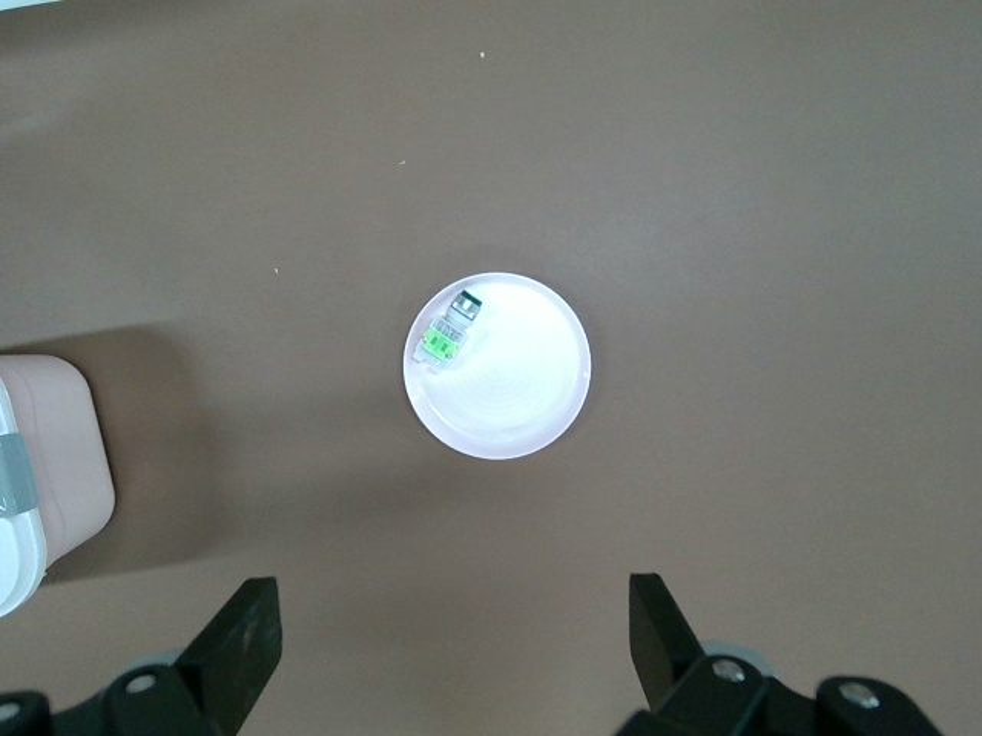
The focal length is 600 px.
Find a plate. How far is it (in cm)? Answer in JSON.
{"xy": [510, 394], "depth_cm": 60.0}
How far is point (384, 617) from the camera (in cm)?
63.3
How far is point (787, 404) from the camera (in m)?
0.59
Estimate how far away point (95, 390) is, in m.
0.62
